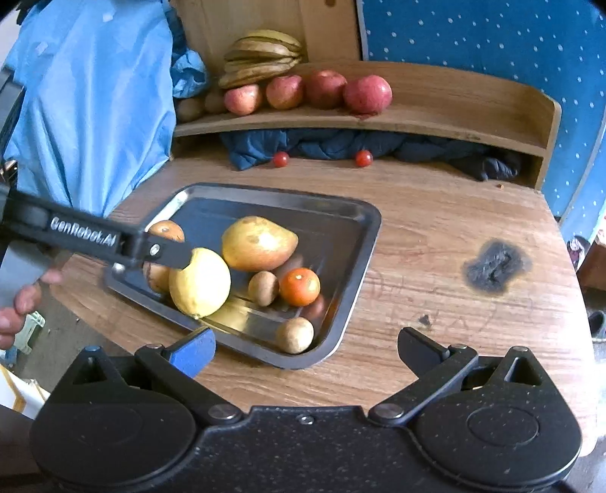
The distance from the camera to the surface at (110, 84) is 34 centimetres.
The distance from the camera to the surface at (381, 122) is 34 centimetres.
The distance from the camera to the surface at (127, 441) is 4 centimetres.
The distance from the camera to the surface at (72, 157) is 34 centimetres.
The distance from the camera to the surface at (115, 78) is 35 centimetres.
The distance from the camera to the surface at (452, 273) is 24 centimetres.
